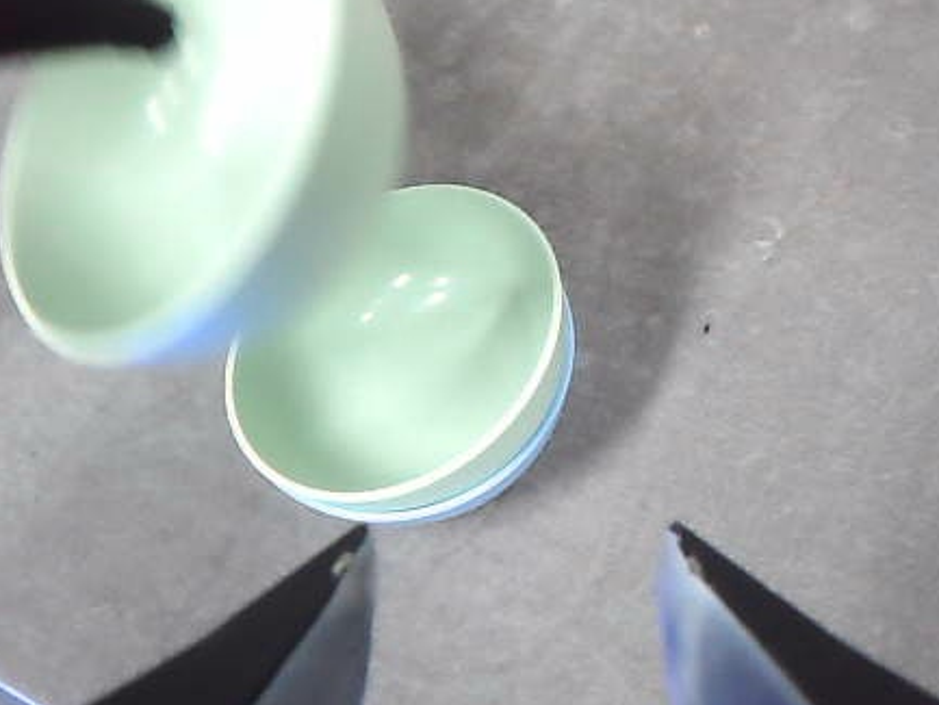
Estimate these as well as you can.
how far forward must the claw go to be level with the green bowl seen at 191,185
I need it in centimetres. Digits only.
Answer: 20.0
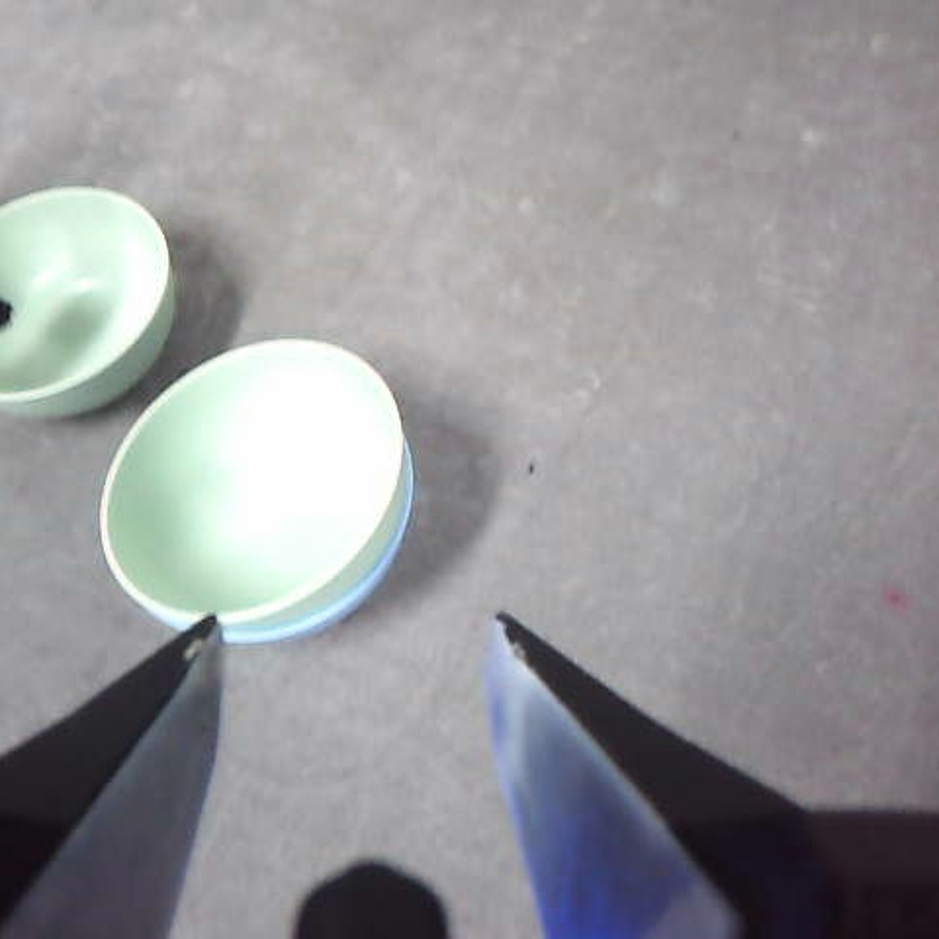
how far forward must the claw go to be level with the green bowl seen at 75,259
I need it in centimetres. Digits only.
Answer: 39.4
